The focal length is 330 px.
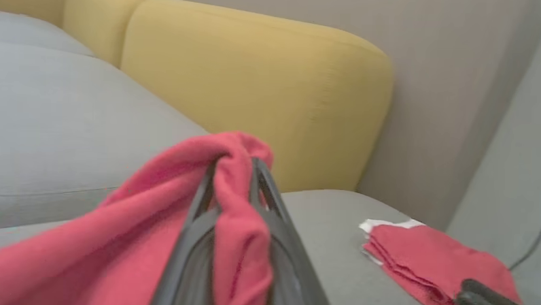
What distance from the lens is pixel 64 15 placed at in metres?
2.093

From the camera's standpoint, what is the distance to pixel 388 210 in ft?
2.178

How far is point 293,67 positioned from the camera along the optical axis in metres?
0.737

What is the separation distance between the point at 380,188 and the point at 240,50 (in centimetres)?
52.2

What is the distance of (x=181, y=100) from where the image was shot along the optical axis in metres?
1.056

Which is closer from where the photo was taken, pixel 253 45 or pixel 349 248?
pixel 349 248

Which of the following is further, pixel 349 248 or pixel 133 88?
pixel 133 88

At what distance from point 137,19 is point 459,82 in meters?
1.189

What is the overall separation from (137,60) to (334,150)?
37.26 inches

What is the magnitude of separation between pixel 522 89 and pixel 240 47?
739mm

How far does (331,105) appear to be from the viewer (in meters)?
0.717

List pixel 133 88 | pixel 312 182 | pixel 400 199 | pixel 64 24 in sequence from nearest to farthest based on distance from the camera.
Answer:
pixel 312 182
pixel 400 199
pixel 133 88
pixel 64 24

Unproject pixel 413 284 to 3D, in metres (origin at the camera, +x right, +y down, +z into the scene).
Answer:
(0.165, 0.154, 0.403)

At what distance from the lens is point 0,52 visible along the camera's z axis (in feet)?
3.097

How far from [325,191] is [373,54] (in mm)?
337

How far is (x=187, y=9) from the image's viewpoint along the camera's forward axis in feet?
3.636

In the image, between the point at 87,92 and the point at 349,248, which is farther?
the point at 87,92

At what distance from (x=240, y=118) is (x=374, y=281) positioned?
1.788 ft

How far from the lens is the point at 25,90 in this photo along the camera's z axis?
26.83 inches

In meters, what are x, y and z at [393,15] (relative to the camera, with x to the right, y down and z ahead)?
(0.323, -0.361, 0.892)

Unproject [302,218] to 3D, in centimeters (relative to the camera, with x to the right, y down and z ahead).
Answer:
(4.6, 9.7, 49.7)

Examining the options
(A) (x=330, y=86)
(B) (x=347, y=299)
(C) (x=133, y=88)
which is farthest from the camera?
(C) (x=133, y=88)

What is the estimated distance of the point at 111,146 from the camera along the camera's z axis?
566 mm
